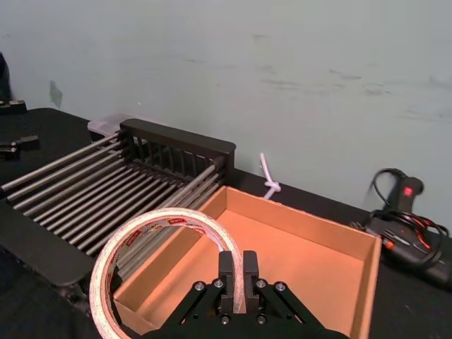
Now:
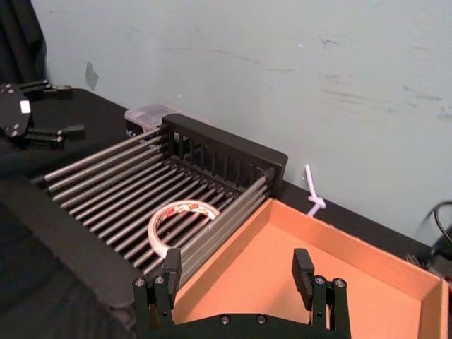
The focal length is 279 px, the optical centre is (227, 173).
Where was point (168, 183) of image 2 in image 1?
[131, 183]
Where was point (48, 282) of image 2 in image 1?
[12, 285]
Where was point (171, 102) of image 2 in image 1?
[134, 111]
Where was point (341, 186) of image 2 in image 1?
[294, 169]
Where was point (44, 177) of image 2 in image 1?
[2, 187]
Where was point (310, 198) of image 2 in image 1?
[266, 183]
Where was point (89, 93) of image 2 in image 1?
[55, 111]
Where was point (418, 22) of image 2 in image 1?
[329, 11]
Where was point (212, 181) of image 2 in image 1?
[172, 178]
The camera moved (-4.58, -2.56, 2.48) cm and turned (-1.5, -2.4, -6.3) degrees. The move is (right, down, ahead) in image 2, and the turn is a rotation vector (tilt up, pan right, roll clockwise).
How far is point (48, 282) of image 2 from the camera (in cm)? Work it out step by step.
Same point in image 1: (12, 285)
Lens distortion: small
Corrected for the turn = (12, 285) rotated by (1.5, 2.4, 6.3) degrees = (22, 251)
Parallax in y = 251 - 282 = -31 px
Pixels from centre = 251 - 173 = 78 px
Depth = (focal length × move down - pixels from centre × move ahead) / parallax = (279 × (-2.56) - 78 × 2.48) / (-31) = (-714.24 - 193.44) / (-31) = -907.68 / (-31) = 29.3 cm
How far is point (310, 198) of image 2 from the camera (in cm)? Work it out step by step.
Same point in image 1: (266, 183)
Lens distortion: small
Corrected for the turn = (266, 183) rotated by (1.5, 2.4, 6.3) degrees = (277, 181)
Parallax in x = 277 - 310 = -33 px
Pixels from centre = 277 - 227 = 50 px
Depth = (focal length × move right - pixels from centre × move ahead) / parallax = (279 × (-4.58) - 50 × 2.48) / (-33) = (-1277.82 - 124) / (-33) = -1401.82 / (-33) = 42.5 cm
